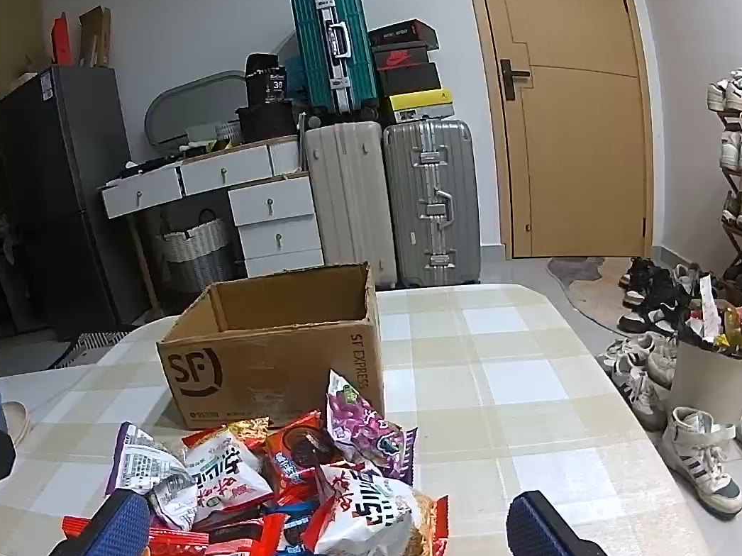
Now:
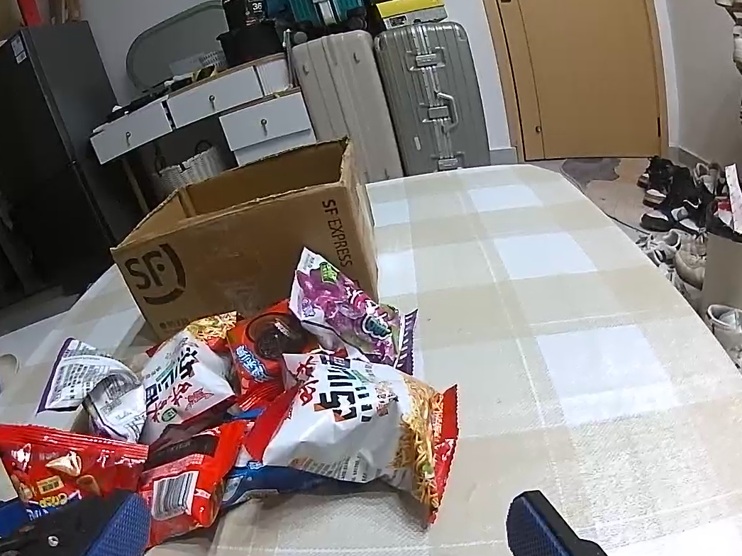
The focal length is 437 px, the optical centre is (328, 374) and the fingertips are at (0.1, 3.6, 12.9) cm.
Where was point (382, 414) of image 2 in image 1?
[399, 521]
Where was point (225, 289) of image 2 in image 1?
[255, 394]
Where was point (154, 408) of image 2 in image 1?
[199, 494]
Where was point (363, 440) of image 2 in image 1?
[382, 538]
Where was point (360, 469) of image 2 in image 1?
out of view
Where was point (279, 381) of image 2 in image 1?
[311, 485]
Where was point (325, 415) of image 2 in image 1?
[360, 520]
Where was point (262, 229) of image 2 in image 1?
[297, 350]
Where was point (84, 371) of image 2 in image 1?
[149, 464]
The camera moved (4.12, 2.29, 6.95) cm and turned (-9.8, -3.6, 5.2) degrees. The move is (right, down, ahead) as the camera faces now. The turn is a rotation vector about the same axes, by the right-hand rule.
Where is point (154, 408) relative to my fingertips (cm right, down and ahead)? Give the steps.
Same point in image 1: (199, 494)
Lens distortion: small
Without the rotation = (199, 494) rotated by (9.8, 3.6, -5.2) degrees = (240, 425)
Shift in x = 240 - 154 = 86 px
Pixels from centre = 240 - 328 = -88 px
Depth = (focal length · move right - pixels from centre · move ahead) / shift = (437 · 4.12 - (-88) · 6.95) / 86 = (1800.44 - (-611.6)) / 86 = 2412.04 / 86 = 28.0 cm
Right of the camera ≈ -11.9 cm
Down from the camera ≈ 2.3 cm
From the fingertips = (right, down, depth) - fingertips = (-11.9, 2.3, 28.0) - (0.1, 3.6, 12.9) = (-12.0, -1.3, 15.1) cm
Between the fingers? no
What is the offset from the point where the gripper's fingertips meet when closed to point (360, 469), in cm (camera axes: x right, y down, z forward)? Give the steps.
Same point in image 1: out of view, so can't triangulate
Depth ≈ 20.8 cm
Right of the camera = (x - centre x) · depth / focal length = (360 - 328) · 20.8 / 437 = 1.5 cm
Down from the camera = (y - centre y) · depth / focal length = (469 - 374) · 20.8 / 437 = 4.5 cm
From the fingertips = (right, down, depth) - fingertips = (1.5, 4.5, 20.8) - (0.1, 3.6, 12.9) = (1.4, 0.9, 7.9) cm
Between the fingers? no
